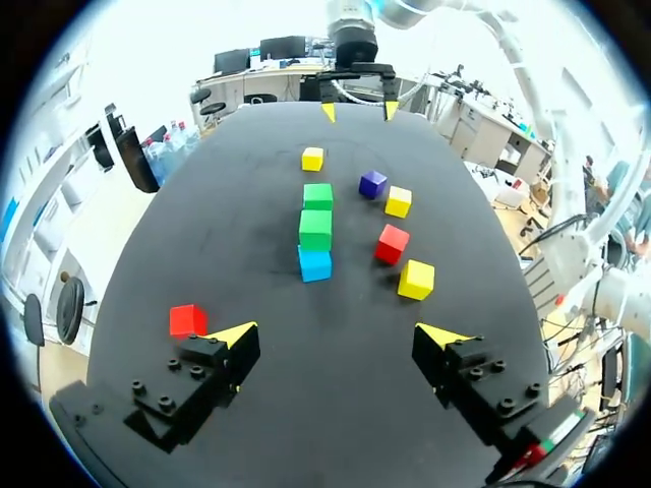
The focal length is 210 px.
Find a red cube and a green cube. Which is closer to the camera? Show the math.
Red cube: pixel (394, 239), depth ≈ 23.8 cm
Green cube: pixel (315, 228), depth ≈ 20.1 cm
Comparison: 20.1 < 23.8
Answer: green cube
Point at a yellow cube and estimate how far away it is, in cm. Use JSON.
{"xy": [417, 277], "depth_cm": 21.1}
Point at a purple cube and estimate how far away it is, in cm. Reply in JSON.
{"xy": [373, 182], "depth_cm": 29.9}
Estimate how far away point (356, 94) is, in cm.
210.2
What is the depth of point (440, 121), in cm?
194.5
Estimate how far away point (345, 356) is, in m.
0.188
